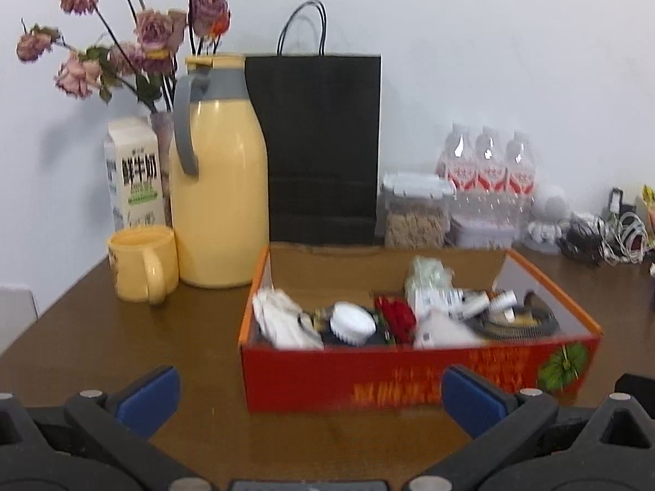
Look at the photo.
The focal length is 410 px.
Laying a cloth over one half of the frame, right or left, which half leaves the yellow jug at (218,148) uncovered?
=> right
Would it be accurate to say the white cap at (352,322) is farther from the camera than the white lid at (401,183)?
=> no
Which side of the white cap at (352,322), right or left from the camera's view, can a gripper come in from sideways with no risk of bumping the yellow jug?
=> right
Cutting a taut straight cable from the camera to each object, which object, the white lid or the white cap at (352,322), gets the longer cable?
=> the white lid
